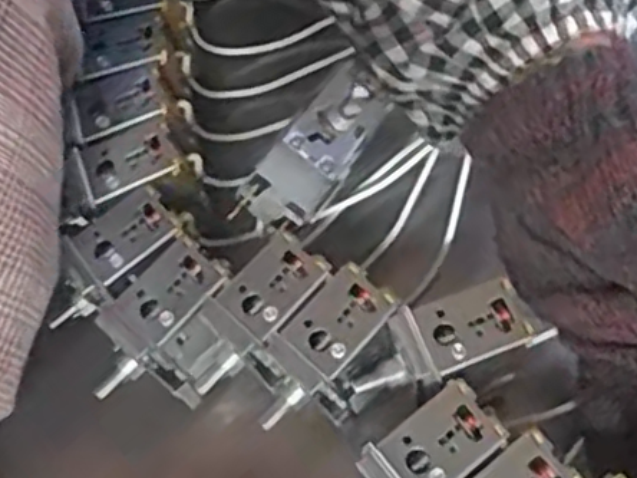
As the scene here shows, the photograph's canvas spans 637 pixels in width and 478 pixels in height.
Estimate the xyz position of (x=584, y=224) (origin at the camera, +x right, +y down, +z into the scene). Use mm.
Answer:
(72, -4, 224)

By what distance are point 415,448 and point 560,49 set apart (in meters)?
0.12

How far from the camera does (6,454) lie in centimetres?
30.2

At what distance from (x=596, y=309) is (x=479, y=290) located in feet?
0.11

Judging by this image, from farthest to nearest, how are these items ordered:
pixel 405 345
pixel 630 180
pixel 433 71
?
pixel 433 71
pixel 405 345
pixel 630 180

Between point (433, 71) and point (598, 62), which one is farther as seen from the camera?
point (433, 71)

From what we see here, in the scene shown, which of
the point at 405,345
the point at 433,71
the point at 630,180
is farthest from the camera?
the point at 433,71

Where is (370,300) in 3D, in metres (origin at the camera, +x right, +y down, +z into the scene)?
(0.016, 0.018, 0.251)

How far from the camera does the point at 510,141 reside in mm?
247

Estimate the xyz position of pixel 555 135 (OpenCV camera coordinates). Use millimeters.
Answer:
(67, -29, 235)

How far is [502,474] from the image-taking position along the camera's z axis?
225 mm

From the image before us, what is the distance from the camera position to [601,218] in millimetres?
219

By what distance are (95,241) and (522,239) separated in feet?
0.44

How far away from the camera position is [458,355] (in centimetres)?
23.9

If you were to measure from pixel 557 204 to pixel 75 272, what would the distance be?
0.15 metres

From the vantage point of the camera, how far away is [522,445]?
22.7 cm

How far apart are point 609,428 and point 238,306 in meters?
0.12

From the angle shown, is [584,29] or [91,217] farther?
[91,217]

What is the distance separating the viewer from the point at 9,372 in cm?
23.0

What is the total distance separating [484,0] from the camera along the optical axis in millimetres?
251

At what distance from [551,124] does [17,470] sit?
216 mm

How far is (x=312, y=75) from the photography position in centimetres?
35.6
